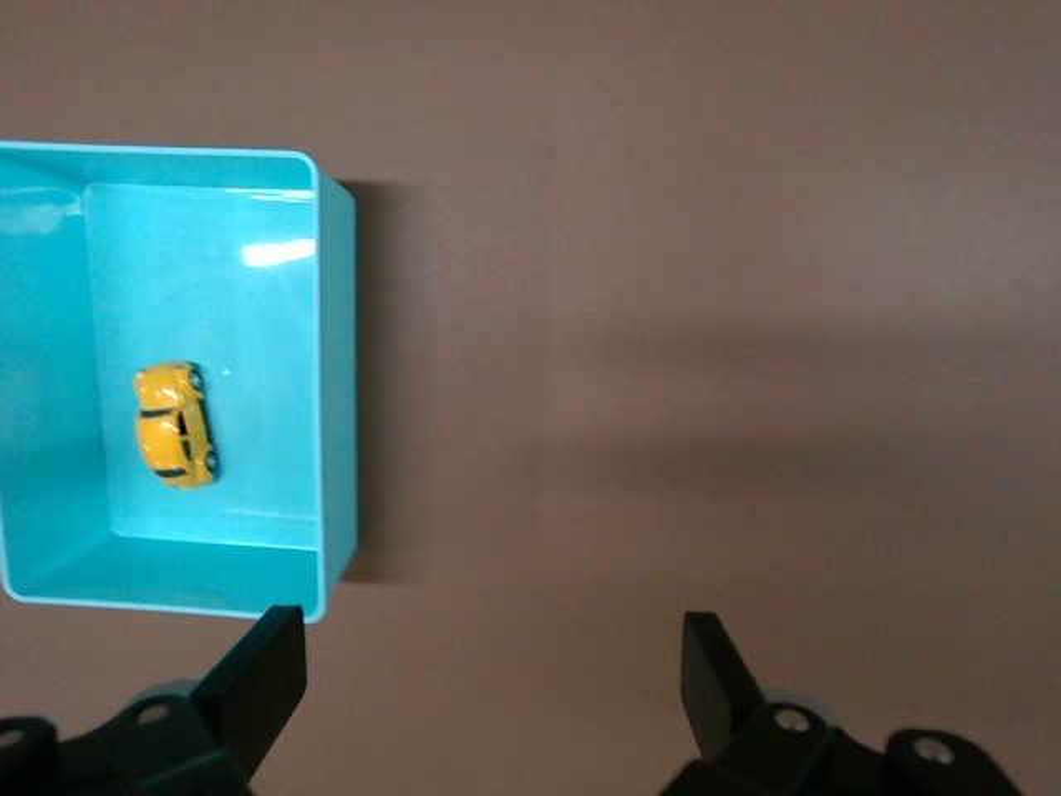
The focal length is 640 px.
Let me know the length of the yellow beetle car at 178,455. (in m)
0.103 m

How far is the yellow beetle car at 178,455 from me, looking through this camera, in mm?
512 mm

